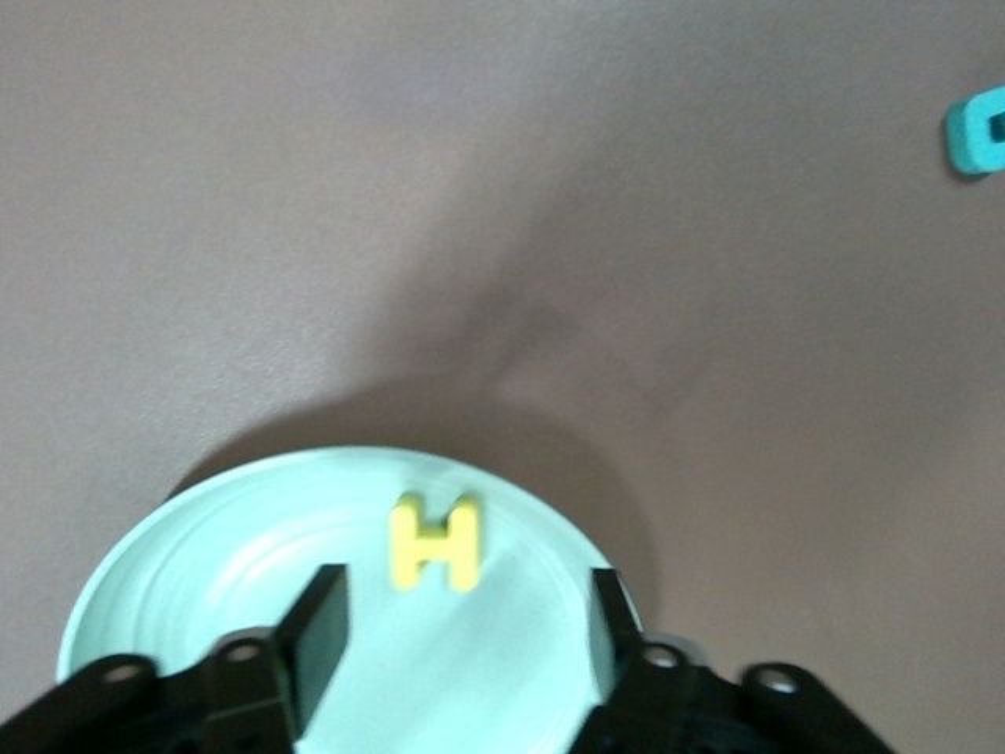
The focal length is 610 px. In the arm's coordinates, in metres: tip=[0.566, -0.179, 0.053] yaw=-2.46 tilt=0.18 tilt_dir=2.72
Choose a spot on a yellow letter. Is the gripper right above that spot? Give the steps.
Yellow letter: at (416, 542)
Where the gripper would land: (466, 535)
Offset right in the picture ≈ -0.017 m
Offset up in the picture ≈ -0.002 m
Picture right, in the arm's axes = (cos(yaw), sin(yaw)) = (cos(-2.46), sin(-2.46)) = (-0.777, -0.630)
Picture up, in the arm's axes = (-sin(yaw), cos(yaw)) = (0.630, -0.777)
Move = offset right × picture right + offset up × picture up = -0.017 × (-0.777, -0.630) + (-0.002) × (0.630, -0.777) = (0.012, 0.012) m
Goal = tip + move = (0.566, -0.179) + (0.012, 0.012) = (0.578, -0.167) m
Distance to move = √(0.012² + 0.012²) = 0.017 m
Lined up (within 0.02 m)? 0.017 < 0.02, so yes
